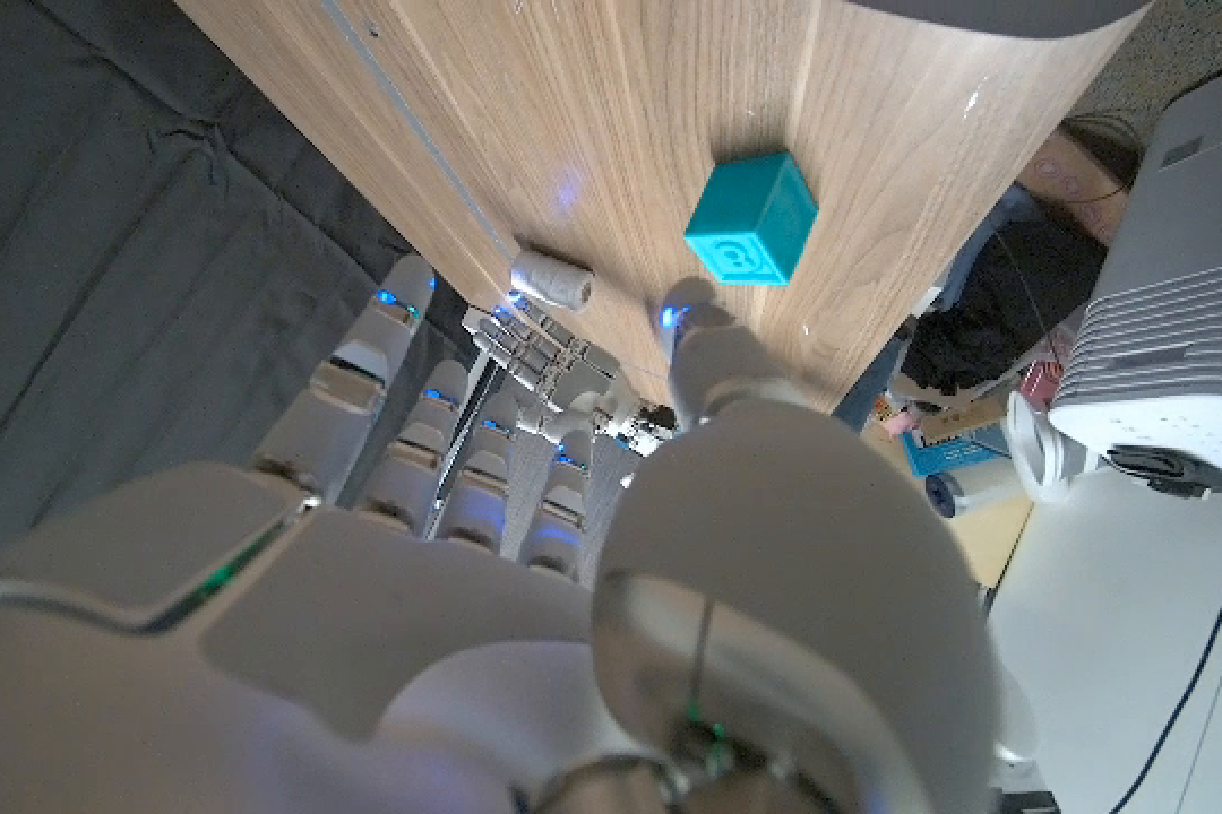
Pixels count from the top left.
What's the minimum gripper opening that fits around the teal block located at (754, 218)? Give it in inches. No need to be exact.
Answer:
3 in.
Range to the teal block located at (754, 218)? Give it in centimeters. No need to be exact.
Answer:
31 cm.
